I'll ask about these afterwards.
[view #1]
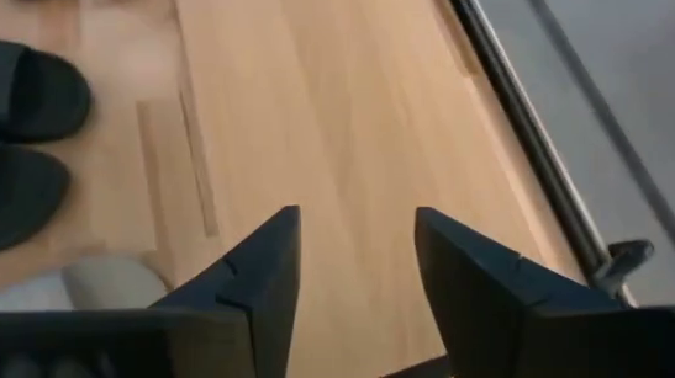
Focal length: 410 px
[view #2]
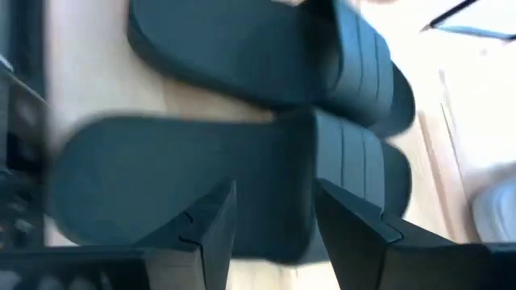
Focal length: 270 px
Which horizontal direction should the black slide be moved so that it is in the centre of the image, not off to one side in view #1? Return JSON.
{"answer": "right"}
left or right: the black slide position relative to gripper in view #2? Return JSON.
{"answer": "left"}
